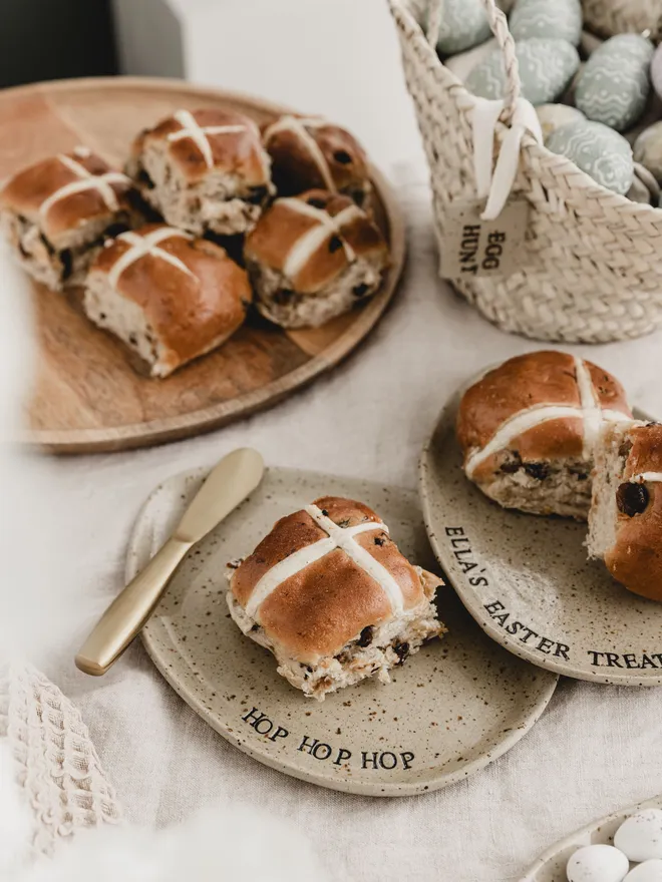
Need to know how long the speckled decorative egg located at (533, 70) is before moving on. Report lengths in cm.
5.4 cm.

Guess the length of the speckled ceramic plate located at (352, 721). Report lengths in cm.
17.1 cm.

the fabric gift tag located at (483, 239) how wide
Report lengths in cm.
4.0 cm.

